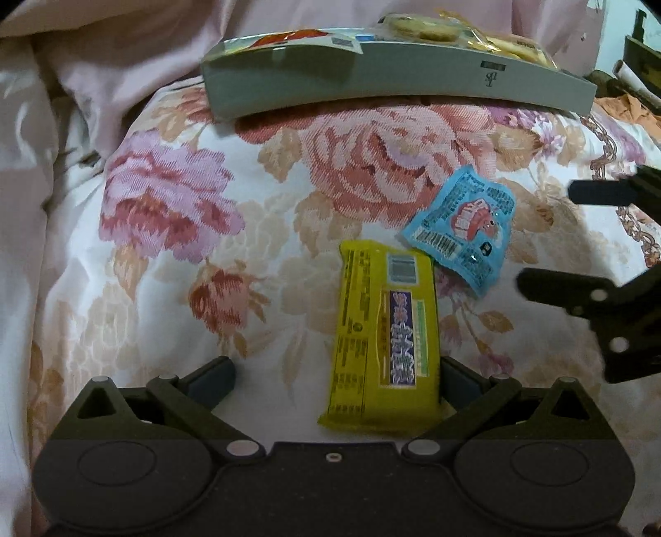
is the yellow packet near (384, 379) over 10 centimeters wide No.
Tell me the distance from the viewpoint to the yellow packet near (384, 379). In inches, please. Approx. 5.2 inches.
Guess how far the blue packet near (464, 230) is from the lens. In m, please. Approx. 0.180 meters.
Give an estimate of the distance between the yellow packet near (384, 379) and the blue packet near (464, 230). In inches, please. Approx. 4.3 inches.
